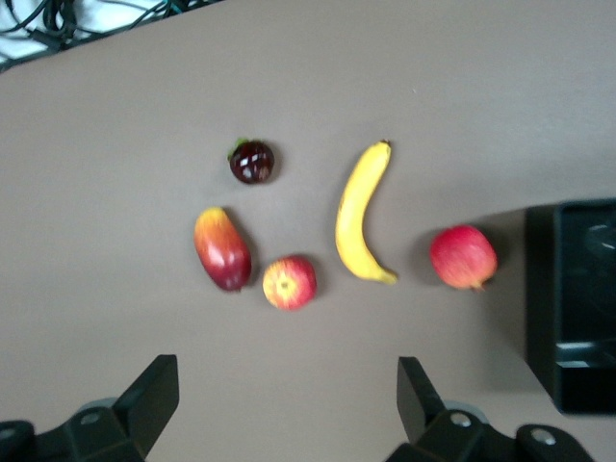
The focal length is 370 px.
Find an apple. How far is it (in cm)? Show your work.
Location: (290, 279)
Opposite edges: (289, 255), (289, 310)
Size in the image = 310 - 255 = 55 px
True size ~ 7.2 cm
Distance = focal length * true size / size in the image = 370 * 7.2 / 55 = 48.4 cm
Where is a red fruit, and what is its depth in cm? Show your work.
Location: (463, 257)
Opposite edges: (444, 230), (481, 285)
Size in the image = sqrt((481 - 444)**2 + (285 - 230)**2) = 66 px
True size ~ 8.1 cm
Distance = focal length * true size / size in the image = 370 * 8.1 / 66 = 45.4 cm
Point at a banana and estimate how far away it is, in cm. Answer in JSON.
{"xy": [353, 252], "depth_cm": 49.1}
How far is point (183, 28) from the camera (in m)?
0.531
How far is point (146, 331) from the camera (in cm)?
59.1
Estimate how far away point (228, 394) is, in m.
0.583
